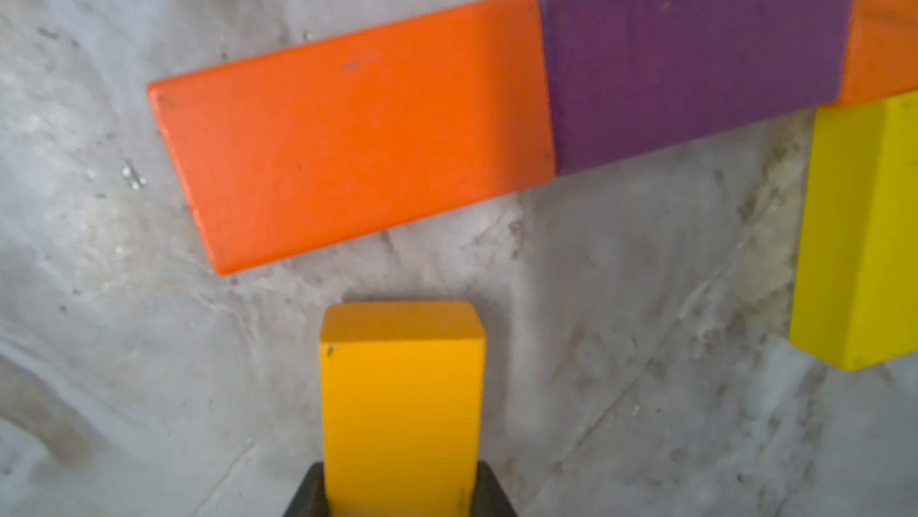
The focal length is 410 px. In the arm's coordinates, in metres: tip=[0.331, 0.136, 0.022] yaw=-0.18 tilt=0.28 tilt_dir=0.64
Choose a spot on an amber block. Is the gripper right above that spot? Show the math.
Amber block: at (401, 424)
Spot straight below the gripper: (403, 484)
Offset right in the image ≈ -0.003 m
Offset up in the image ≈ 0.025 m
Image right, in the arm's axes = (cos(yaw), sin(yaw)) = (cos(-0.18), sin(-0.18)) = (0.984, -0.179)
Image up, in the arm's axes = (-sin(yaw), cos(yaw)) = (0.179, 0.984)
Move = offset right × image right + offset up × image up = -0.003 × (0.984, -0.179) + 0.025 × (0.179, 0.984) = (0.002, 0.025) m
Target = tip + move = (0.331, 0.136) + (0.002, 0.025) = (0.333, 0.161) m
Distance to move = √(0.002² + 0.025²) = 0.025 m
Lined up (within 0.02 m)? 0.025 ≥ 0.02, so no
